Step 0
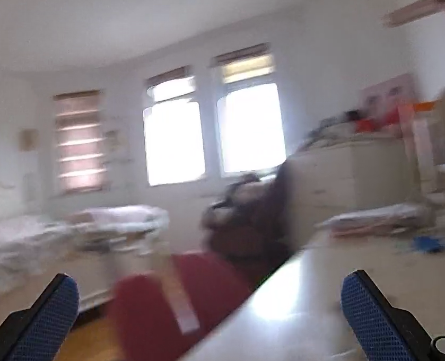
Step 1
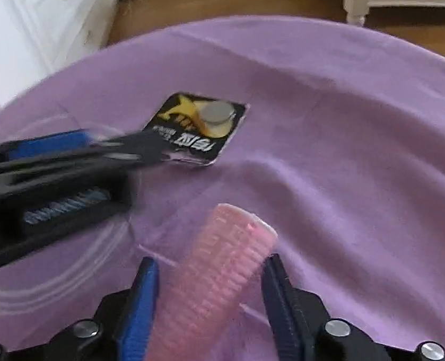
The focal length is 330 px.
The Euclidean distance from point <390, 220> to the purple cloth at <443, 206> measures 0.03 m.
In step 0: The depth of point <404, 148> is 1.94 m.
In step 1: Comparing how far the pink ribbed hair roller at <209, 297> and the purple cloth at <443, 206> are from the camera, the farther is the purple cloth.
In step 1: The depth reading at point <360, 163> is 0.17 m.
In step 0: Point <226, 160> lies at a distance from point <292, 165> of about 1.17 m.
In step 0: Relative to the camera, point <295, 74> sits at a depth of 3.15 m.
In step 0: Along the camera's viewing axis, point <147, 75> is 4.06 m out.
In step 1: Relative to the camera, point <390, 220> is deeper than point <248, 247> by 0.03 m.
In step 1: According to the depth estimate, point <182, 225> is 0.16 m from the camera.
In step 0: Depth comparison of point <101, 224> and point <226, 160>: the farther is point <226, 160>.
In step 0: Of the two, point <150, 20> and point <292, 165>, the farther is point <150, 20>.
